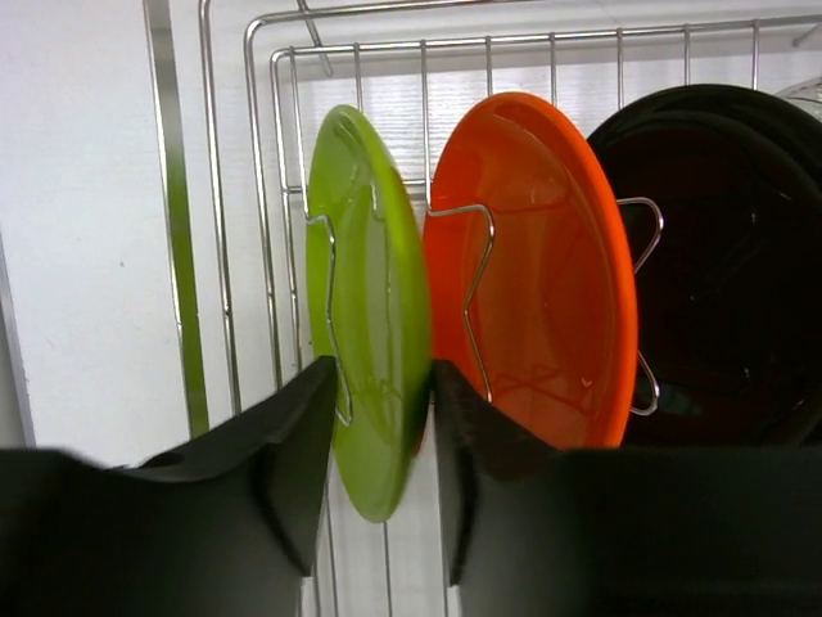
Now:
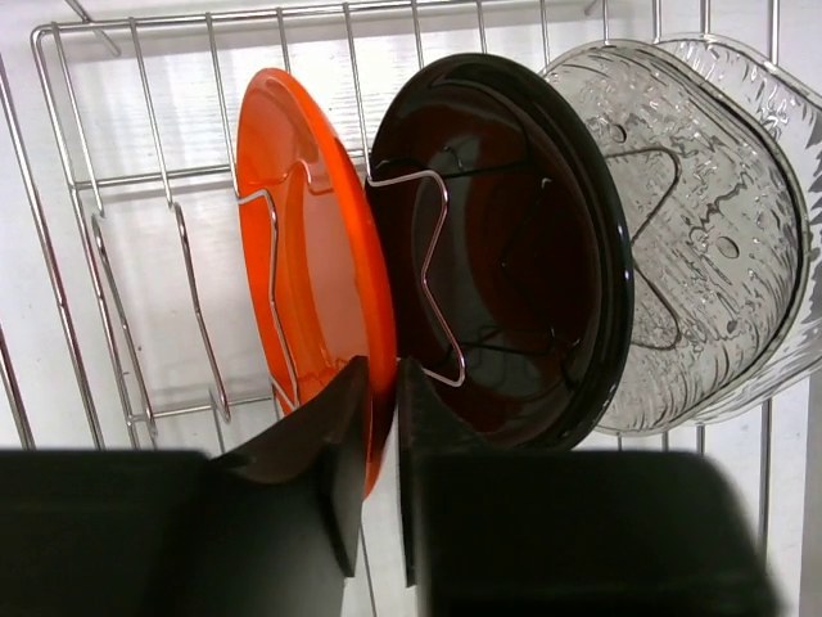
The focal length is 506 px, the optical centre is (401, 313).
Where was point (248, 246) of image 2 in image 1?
[443, 255]
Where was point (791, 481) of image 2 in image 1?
out of view
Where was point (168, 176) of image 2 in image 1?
hidden
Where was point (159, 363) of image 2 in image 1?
hidden
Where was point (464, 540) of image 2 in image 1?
on the gripper
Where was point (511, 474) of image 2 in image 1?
on the gripper
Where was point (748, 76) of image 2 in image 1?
out of view
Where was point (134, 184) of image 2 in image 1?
hidden
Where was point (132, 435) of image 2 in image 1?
hidden
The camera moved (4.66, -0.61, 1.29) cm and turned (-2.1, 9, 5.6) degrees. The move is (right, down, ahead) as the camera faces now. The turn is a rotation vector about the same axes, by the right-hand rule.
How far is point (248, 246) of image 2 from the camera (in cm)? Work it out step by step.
In image 1: (443, 255)
Lens distortion: small
Without the rotation = (443, 255) rotated by (2.1, -9, -5.6) degrees = (357, 236)
Disparity in x = 357 - 248 = 109 px
Pixels from centre = 357 - 401 = -44 px
Depth = (focal length * move right - pixels from centre * move ahead) / disparity = (506 * 4.66 - (-44) * 1.29) / 109 = (2357.96 - (-56.76)) / 109 = 2414.72 / 109 = 22.2 cm
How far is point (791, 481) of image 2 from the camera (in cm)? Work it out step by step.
In image 1: out of view, so can't triangulate
Estimated depth ≈ 33.2 cm
